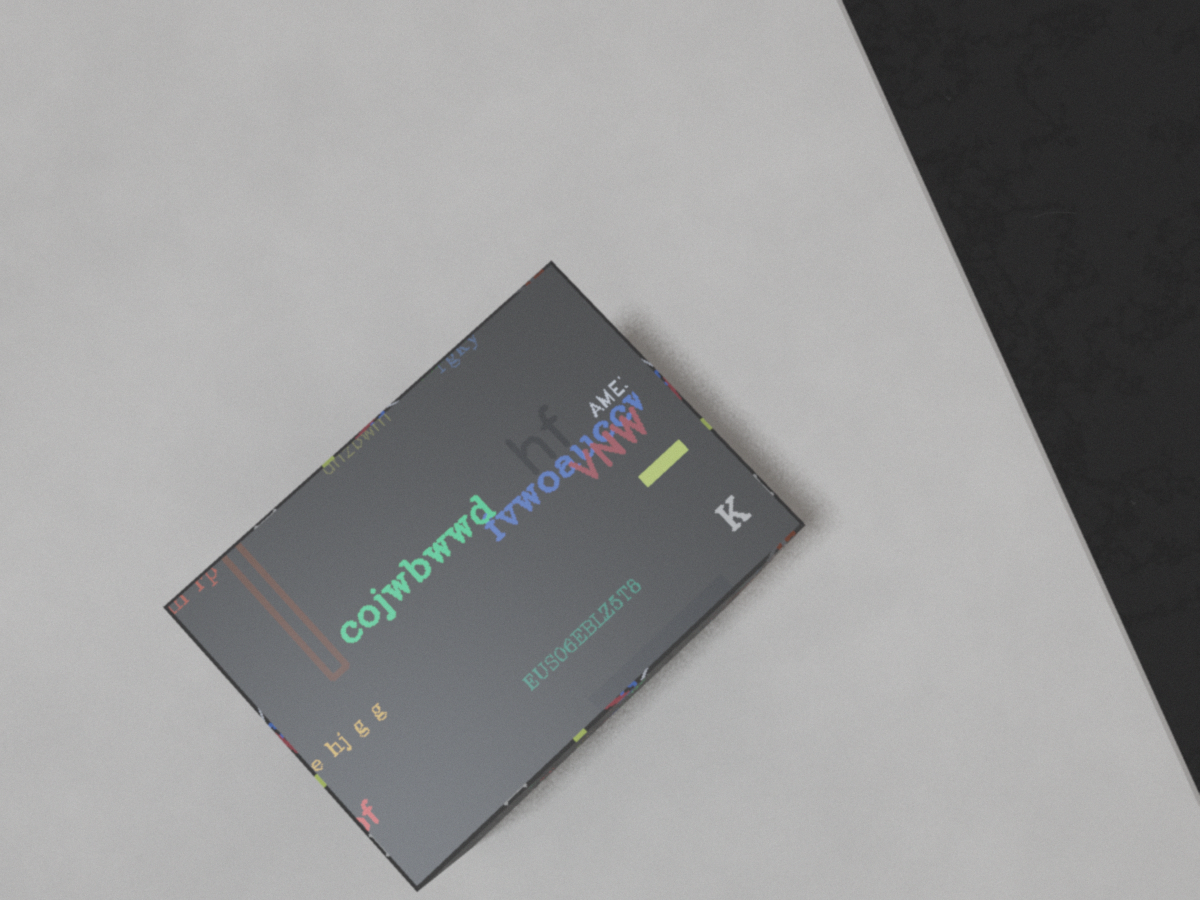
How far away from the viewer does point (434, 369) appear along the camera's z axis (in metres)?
0.308

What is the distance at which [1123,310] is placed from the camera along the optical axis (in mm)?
1209

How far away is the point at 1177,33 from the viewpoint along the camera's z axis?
4.089ft

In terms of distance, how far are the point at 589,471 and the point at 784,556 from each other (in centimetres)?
16.4

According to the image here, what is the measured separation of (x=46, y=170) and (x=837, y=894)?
28.9 cm

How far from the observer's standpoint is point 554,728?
0.975 feet

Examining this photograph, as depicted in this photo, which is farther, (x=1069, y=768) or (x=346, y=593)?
(x=1069, y=768)

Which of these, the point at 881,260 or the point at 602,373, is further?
the point at 881,260

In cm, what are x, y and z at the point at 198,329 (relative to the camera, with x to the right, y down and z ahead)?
(-10.9, -3.3, 46.8)

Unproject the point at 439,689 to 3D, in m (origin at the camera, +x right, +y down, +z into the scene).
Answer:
(-0.028, 0.041, 0.298)

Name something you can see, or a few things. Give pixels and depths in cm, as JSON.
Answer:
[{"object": "box", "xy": [484, 574], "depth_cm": 30.2}]

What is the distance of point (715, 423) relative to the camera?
18.31 inches

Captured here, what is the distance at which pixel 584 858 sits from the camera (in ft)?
1.457

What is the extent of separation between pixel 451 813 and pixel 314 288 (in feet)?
0.696

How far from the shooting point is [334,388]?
0.465 metres

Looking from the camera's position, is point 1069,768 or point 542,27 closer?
point 1069,768

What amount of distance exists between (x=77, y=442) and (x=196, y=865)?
0.116 m

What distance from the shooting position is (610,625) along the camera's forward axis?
0.301 metres
